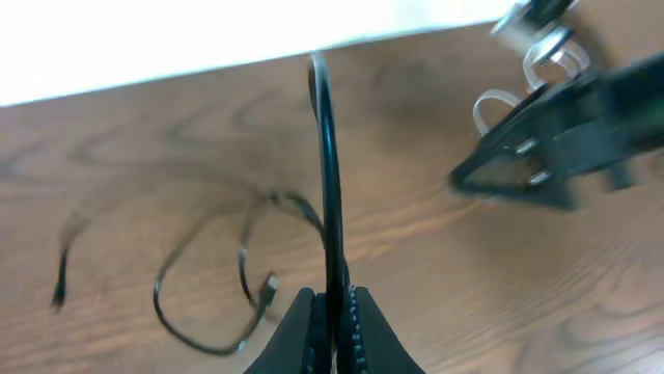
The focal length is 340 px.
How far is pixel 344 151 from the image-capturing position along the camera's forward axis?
1.666 ft

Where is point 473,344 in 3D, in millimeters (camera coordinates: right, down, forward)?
(180, 203, 432)

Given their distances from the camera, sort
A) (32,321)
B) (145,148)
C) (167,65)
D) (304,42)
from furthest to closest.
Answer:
(304,42) > (167,65) > (145,148) > (32,321)

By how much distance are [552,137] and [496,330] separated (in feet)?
1.153

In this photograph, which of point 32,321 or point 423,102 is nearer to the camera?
point 32,321

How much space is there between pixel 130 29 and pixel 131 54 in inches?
1.60

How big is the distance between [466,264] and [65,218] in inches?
20.44

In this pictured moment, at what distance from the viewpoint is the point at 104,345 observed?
1.185 feet

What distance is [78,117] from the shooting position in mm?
453

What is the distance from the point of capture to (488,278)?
1.542 ft

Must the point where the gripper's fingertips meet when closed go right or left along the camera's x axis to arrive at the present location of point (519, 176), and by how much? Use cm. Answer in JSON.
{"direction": "right", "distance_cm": 11.8}

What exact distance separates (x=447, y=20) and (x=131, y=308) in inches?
27.22

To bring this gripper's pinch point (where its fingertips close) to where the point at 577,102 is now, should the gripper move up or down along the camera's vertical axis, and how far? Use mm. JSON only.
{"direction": "up", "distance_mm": 81}

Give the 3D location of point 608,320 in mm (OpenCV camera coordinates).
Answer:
(394, 191, 479)

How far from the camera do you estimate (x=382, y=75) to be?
579mm

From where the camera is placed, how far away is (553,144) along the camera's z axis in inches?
7.29

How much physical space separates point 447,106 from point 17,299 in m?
0.637

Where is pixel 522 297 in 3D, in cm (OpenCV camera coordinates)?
(26.3, 15.4, 46.9)

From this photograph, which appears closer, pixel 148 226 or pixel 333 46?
pixel 148 226

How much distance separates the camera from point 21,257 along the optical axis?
37.9 cm

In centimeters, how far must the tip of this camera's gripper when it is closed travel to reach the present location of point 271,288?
34.0

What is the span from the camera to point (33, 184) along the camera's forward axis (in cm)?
41.1

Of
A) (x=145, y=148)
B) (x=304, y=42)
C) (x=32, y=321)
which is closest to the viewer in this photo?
(x=32, y=321)

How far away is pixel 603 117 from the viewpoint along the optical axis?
0.181m

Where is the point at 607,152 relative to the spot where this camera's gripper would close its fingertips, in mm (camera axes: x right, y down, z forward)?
(150, -53, 87)

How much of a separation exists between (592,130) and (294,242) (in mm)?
340
